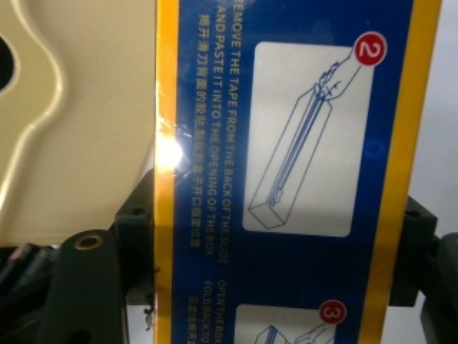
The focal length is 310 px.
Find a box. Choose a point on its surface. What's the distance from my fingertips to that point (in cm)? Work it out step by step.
Where the fingertips would meet: pixel (253, 189), depth ~ 11.2 cm
Box: pixel (291, 76), depth ~ 6.4 cm
Ahead = object depth - fingertip depth = 6.4 - 11.2 = -4.8 cm
Right of the fingertips ~ 0.4 cm
Down from the fingertips ~ -2.6 cm
Total distance = sqrt(ahead**2 + right**2 + down**2) = sqrt((-4.8)**2 + 0.4**2 + (-2.6)**2) = 5.5 cm
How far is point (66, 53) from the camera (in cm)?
31.0
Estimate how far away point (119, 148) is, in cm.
39.2
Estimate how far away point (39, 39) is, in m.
0.28
